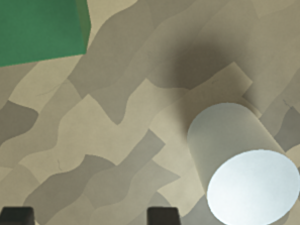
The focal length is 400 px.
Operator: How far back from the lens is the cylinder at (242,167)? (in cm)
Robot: 16.4
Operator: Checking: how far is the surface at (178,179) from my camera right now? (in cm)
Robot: 22.2
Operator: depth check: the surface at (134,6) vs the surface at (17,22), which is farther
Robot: surface at (134,6)
